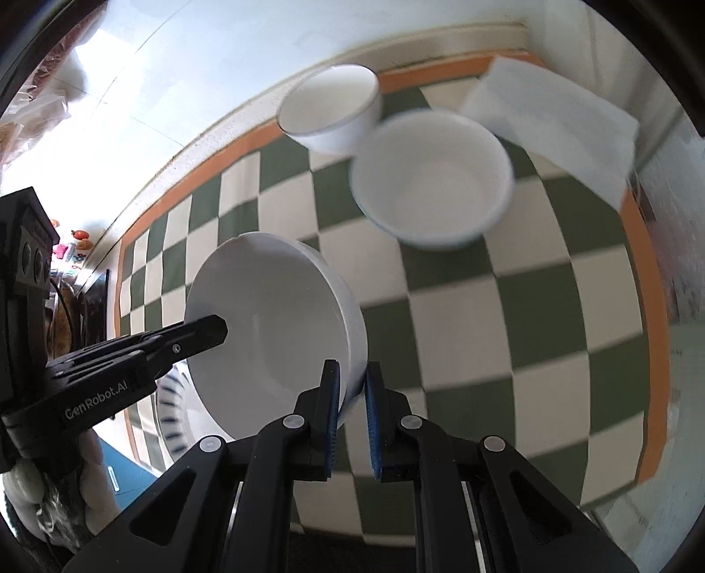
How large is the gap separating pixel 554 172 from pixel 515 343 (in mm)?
158

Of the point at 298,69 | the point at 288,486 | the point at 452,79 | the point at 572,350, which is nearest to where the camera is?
the point at 288,486

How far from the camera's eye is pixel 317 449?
2.64 inches

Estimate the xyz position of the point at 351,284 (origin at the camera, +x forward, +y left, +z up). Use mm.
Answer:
(233, 0, 12)

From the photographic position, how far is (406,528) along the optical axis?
18.5 cm

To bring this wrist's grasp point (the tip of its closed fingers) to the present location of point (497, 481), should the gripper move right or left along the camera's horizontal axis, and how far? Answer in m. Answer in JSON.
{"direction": "right", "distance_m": 0.034}

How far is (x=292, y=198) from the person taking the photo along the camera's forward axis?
0.884 ft

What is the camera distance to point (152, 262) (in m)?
0.378

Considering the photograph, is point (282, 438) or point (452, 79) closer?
point (282, 438)

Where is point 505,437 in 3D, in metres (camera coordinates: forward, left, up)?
(0.170, -0.123, -0.110)

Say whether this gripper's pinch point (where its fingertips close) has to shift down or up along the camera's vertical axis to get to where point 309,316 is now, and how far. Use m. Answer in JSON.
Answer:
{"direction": "up", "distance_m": 0.027}

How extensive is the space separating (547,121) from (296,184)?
272 millimetres

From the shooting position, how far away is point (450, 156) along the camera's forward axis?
199mm

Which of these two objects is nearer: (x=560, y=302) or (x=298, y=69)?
(x=560, y=302)

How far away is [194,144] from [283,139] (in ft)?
0.547

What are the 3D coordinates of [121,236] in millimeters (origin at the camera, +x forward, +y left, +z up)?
(473, 562, 150)

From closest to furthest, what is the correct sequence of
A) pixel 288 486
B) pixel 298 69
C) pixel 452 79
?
pixel 288 486, pixel 452 79, pixel 298 69

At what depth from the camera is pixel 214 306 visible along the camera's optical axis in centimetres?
15.1

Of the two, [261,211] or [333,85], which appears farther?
[261,211]

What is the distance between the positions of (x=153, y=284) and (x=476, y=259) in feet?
1.524

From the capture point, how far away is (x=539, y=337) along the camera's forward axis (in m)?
0.171

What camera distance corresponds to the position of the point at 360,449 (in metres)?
0.213

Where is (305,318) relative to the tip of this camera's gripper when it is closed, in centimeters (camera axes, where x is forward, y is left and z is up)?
(1.0, 2.5, 2.6)

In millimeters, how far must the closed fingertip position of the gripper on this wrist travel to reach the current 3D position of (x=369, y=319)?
96

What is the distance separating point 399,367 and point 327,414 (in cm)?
13.9

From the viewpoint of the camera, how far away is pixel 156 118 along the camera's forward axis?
0.809ft

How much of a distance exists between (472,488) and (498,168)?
0.182 metres
